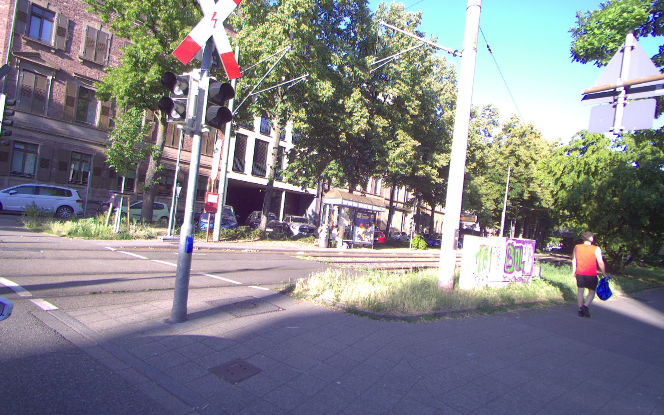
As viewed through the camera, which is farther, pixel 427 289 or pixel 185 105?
pixel 427 289

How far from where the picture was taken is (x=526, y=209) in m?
47.8

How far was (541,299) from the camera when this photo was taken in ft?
28.4

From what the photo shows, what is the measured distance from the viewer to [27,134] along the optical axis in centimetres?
1981

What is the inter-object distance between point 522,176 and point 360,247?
2849cm

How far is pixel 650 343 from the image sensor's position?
5974 millimetres

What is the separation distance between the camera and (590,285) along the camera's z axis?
7646 millimetres

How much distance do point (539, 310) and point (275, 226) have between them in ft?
44.7

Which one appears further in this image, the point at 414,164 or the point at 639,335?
the point at 414,164

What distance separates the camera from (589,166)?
21705 mm

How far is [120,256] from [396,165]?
14979 mm

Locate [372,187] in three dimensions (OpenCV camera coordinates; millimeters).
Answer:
(5055, -3636, 44601)

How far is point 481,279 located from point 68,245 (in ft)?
35.2

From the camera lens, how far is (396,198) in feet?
163

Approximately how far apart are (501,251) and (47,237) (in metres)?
13.3

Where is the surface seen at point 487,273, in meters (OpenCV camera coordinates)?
(3.67, 1.30, 8.12)

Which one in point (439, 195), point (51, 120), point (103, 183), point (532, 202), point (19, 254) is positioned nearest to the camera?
point (19, 254)

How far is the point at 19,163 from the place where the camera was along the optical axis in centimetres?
2021

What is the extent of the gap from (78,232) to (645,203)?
2587 cm

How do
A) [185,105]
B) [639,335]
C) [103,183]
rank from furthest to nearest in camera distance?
1. [103,183]
2. [639,335]
3. [185,105]

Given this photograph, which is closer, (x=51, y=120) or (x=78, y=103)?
(x=51, y=120)

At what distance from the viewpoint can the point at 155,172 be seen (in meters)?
16.8

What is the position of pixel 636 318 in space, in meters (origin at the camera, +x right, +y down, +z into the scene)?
(7.29, 2.36, 8.21)
